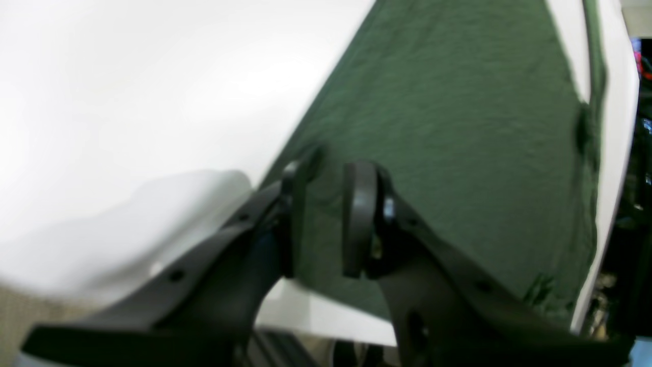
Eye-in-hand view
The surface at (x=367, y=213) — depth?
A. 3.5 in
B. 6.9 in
A
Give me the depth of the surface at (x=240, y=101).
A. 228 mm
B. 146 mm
B
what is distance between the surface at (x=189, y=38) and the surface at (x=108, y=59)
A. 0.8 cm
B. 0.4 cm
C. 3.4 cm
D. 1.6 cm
C
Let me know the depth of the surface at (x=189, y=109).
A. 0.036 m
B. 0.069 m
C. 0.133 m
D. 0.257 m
C
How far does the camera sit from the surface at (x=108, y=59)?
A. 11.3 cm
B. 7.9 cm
A
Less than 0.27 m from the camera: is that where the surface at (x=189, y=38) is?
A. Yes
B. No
A
